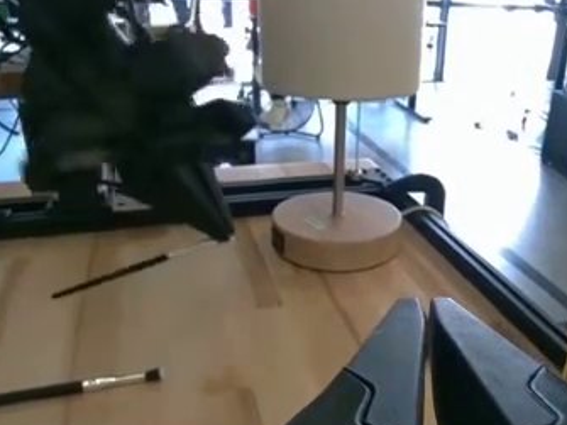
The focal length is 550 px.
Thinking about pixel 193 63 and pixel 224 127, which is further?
pixel 224 127

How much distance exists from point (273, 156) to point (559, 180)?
1.798 m

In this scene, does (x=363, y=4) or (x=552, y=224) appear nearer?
(x=363, y=4)

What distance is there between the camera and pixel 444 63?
487.5 centimetres

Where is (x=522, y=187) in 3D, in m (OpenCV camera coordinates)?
(1.411, -0.155, 3.073)

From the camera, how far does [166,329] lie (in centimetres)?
47.0

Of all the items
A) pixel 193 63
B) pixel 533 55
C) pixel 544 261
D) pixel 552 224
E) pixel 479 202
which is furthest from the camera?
pixel 533 55

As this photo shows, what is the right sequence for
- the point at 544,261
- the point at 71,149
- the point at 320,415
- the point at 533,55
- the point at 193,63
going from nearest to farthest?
1. the point at 320,415
2. the point at 71,149
3. the point at 193,63
4. the point at 544,261
5. the point at 533,55

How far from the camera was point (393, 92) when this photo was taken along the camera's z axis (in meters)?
0.484

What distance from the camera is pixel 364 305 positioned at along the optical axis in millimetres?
489

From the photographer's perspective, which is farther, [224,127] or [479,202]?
[479,202]

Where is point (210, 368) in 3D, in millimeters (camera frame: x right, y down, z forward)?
(-52, 116, 421)

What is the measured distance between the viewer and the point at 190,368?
1.386ft

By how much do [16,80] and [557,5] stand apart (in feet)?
11.653

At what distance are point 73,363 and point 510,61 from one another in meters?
4.730

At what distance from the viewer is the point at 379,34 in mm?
466

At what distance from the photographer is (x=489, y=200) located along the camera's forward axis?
290.2 cm

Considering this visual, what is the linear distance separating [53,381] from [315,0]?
351 millimetres

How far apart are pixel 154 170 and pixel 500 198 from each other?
9.326 ft

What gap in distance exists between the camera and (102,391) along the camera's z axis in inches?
15.87

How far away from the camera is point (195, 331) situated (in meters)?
0.465

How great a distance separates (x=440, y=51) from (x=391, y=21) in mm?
4787

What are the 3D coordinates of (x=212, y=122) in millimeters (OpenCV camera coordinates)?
(-50, -67, 429)
